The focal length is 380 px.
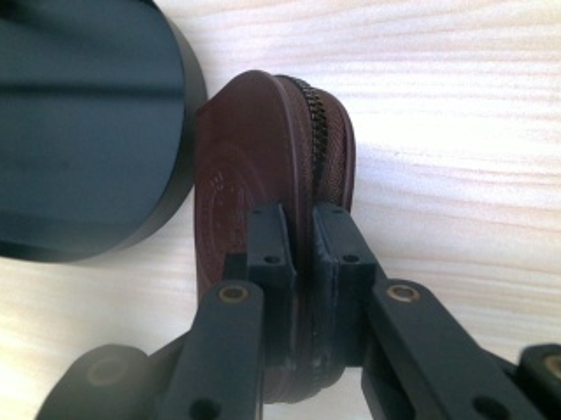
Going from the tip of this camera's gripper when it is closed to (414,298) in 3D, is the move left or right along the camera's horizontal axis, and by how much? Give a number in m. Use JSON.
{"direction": "right", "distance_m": 0.022}

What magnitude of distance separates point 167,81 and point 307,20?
0.078 meters

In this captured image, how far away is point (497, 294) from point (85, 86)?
0.775ft

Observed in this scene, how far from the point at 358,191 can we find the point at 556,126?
8.9 centimetres

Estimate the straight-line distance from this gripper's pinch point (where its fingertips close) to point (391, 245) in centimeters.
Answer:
8.9

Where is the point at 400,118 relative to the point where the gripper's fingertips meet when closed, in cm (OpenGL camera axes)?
(5.4, 5.0, -7.1)

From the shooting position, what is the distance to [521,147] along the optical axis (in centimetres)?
17.5

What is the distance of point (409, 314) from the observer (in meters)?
0.066

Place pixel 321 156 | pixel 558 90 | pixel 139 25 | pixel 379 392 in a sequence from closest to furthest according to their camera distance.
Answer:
pixel 379 392 → pixel 321 156 → pixel 558 90 → pixel 139 25

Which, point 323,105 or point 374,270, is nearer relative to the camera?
point 374,270

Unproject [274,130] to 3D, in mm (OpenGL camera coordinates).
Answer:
(-2, 23, -110)

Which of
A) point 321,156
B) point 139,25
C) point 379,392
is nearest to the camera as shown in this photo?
point 379,392

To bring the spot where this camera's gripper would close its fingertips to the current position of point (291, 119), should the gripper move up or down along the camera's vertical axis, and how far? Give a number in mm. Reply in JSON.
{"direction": "up", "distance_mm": 31}

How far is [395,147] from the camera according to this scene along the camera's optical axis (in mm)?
184

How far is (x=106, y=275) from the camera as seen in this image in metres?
0.210

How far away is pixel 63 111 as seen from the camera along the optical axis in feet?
0.688

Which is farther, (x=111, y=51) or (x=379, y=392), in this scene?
(x=111, y=51)

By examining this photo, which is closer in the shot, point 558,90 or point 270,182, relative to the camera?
point 270,182

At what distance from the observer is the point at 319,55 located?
0.618ft

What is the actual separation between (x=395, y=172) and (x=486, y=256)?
56mm

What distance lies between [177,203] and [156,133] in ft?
0.131

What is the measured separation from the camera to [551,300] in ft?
0.575

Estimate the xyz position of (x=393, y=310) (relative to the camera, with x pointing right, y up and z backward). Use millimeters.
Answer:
(19, -17, -66)

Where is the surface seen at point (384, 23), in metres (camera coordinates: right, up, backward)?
(0.049, 0.089, -0.183)

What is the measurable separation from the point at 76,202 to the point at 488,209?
213 mm

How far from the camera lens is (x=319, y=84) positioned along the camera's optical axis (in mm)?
189

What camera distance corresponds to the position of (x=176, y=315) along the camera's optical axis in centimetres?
20.4
